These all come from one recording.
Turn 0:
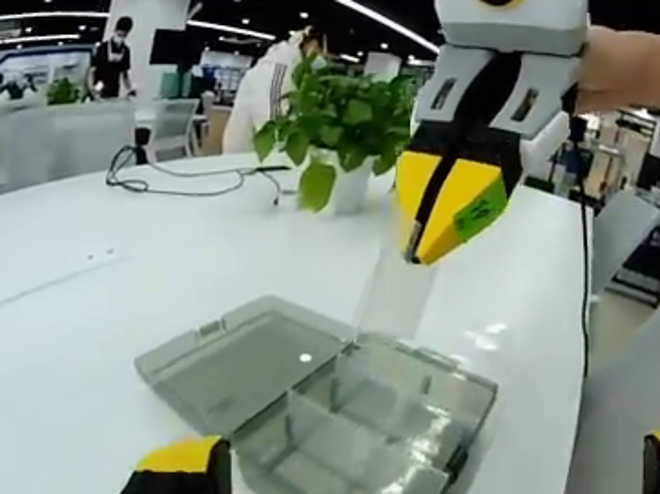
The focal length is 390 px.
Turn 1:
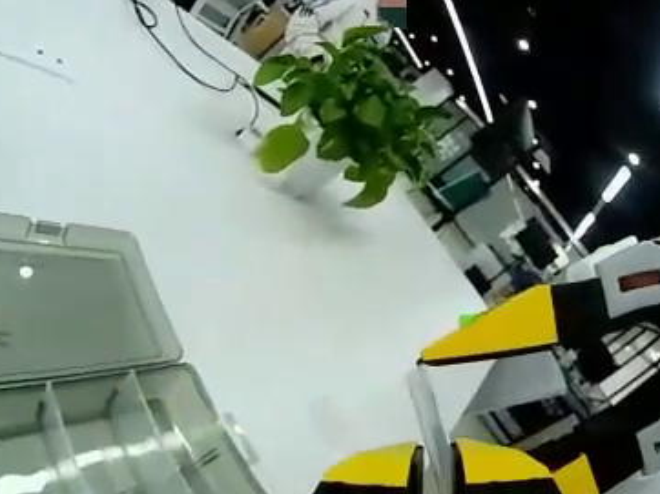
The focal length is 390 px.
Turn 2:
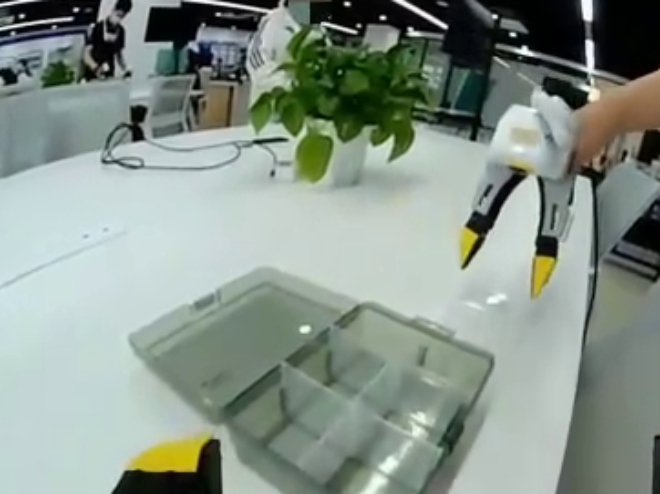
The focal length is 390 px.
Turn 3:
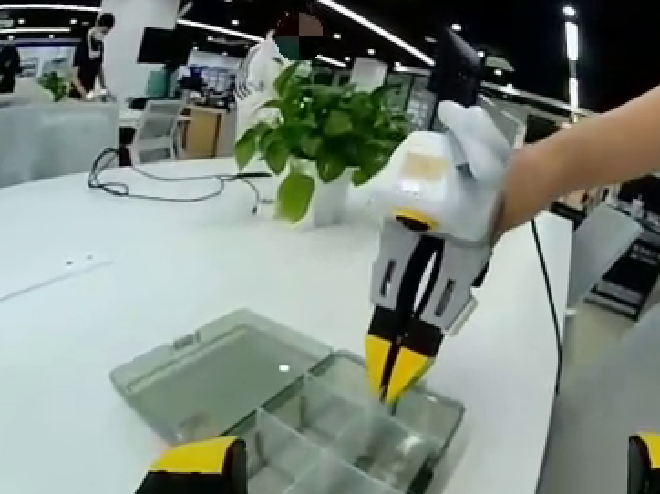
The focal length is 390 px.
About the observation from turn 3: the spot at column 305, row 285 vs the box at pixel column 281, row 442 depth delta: 29.1 cm
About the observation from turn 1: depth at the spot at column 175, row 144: 47.8 cm
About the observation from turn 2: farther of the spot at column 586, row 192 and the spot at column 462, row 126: the spot at column 462, row 126
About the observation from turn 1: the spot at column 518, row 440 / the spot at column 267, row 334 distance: 286.4 cm
